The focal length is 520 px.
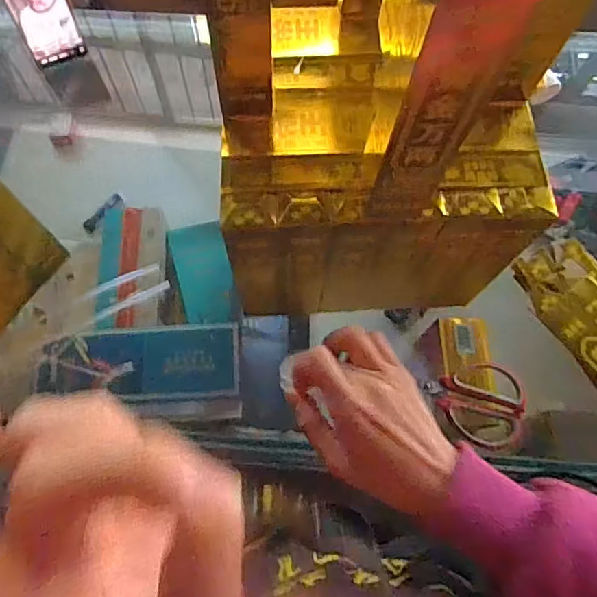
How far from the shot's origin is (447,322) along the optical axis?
741mm

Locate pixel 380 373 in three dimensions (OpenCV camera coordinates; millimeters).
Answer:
(55, 48, 372)

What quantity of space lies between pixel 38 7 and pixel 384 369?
619 mm

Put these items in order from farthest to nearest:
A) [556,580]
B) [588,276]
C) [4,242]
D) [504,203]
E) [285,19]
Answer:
[588,276] > [4,242] > [285,19] > [504,203] > [556,580]

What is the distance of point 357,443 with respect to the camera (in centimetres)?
35.8

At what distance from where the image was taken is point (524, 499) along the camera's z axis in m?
0.361

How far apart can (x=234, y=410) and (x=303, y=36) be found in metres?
0.453

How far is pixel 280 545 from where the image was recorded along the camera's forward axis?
529mm

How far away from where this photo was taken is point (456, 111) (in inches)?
10.33

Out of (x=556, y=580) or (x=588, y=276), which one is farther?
(x=588, y=276)

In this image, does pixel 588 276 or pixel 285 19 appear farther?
pixel 588 276

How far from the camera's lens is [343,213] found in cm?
38.4

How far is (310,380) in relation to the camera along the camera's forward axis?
36.8cm

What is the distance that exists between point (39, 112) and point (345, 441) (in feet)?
2.607

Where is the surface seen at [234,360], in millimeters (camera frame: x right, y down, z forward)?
(-84, 73, 682)

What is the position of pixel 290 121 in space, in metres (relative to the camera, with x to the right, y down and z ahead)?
(-0.008, -0.144, 0.405)

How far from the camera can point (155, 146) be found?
897mm

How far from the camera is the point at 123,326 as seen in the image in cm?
71.2

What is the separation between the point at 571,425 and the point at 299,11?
0.556 m

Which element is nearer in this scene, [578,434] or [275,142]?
[275,142]

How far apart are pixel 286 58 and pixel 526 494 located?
37.0 centimetres

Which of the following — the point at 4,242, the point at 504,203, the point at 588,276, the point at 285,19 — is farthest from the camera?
the point at 588,276

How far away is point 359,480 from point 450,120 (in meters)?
0.233
